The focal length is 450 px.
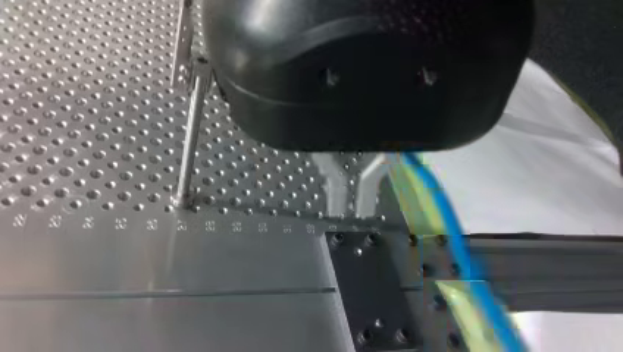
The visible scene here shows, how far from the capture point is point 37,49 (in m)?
0.399

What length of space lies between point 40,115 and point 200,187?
5.37 inches

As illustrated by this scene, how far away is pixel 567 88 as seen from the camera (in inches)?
29.54

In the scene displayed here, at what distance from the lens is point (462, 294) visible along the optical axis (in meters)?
0.358

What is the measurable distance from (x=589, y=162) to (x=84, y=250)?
0.604 metres

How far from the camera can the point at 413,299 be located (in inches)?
13.49

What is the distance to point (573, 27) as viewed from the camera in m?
0.719

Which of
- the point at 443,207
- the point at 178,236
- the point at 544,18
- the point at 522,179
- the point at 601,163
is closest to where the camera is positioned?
the point at 178,236

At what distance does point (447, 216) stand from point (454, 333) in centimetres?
11.8

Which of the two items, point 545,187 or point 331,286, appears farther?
point 545,187

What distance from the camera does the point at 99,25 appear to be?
451 mm

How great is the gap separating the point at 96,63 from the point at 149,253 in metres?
0.213

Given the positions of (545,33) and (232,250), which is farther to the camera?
(545,33)

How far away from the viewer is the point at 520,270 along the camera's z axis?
412 mm

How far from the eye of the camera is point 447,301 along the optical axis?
35.2cm

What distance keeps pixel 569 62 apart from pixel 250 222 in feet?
2.161

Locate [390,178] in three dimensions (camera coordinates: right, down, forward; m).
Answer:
(0.072, -0.011, 0.435)

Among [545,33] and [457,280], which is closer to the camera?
[457,280]

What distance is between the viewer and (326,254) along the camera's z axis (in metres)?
0.343

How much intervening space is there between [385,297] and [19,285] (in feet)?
0.776

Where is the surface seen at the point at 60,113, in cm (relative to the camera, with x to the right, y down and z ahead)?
(-20.4, -6.1, 35.8)

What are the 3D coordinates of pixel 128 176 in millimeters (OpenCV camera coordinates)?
(-143, -10, 342)

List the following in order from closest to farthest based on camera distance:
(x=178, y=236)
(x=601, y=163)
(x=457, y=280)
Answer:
(x=178, y=236) → (x=457, y=280) → (x=601, y=163)
